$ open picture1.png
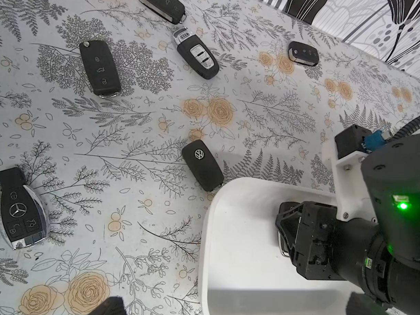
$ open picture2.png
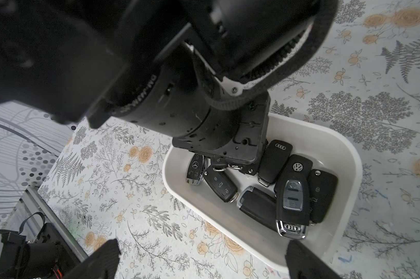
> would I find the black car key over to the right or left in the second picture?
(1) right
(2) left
(1)
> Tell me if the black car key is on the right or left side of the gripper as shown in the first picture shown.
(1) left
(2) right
(1)
